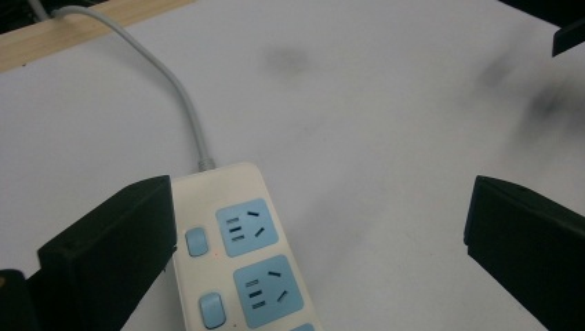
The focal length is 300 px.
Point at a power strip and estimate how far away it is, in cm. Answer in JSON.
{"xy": [242, 288], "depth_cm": 17.7}
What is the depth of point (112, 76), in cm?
29.2
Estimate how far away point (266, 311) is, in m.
0.173
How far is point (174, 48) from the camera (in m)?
0.325
